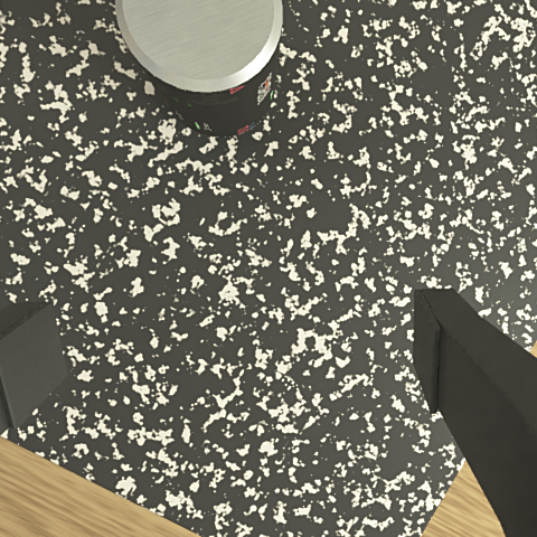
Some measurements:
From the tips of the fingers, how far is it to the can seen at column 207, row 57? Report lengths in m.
Approximately 0.143m.

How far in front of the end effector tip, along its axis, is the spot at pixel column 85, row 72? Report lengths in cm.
Approximately 21.6cm.

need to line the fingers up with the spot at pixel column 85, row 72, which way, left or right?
The spot at pixel column 85, row 72? left.

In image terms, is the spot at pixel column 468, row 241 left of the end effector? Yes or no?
No

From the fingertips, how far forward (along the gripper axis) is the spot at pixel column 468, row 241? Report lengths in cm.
Looks like 21.9cm.

